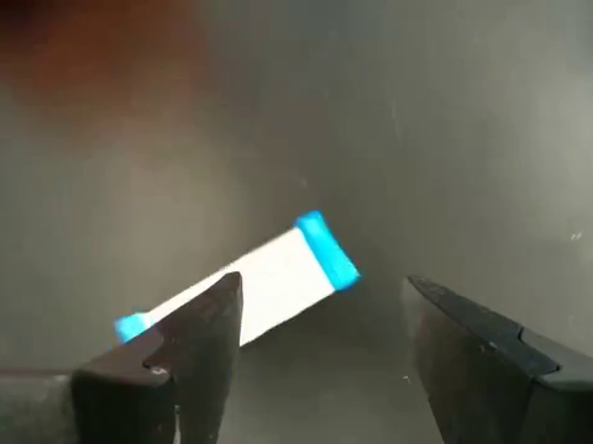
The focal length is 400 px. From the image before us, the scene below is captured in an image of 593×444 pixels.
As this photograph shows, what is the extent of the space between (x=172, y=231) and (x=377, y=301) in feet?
0.322

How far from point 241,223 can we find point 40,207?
9.2cm

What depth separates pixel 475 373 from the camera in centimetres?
6.9

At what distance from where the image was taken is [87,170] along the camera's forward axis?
7.06 inches

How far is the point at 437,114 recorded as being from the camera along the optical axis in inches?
7.83

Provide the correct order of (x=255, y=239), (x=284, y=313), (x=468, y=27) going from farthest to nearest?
1. (x=468, y=27)
2. (x=255, y=239)
3. (x=284, y=313)

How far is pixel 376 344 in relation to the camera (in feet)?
0.588

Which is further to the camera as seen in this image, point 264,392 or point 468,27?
point 468,27

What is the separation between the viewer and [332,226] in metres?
0.186

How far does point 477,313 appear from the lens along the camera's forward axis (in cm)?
7.9

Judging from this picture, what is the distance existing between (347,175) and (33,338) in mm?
158

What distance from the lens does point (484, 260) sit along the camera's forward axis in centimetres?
18.9

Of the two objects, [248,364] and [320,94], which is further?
[320,94]

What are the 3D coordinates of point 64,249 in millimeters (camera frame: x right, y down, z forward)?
(-105, 12, 173)

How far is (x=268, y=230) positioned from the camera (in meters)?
0.183

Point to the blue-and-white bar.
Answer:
(248,283)

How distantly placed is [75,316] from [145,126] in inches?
3.62

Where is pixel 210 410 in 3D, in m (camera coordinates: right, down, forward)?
(-0.017, 0.038, 0.079)
